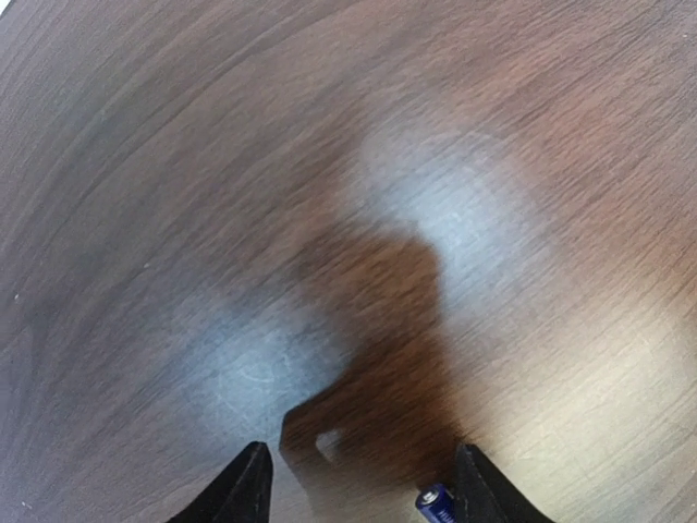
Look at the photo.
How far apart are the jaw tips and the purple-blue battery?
26 mm.

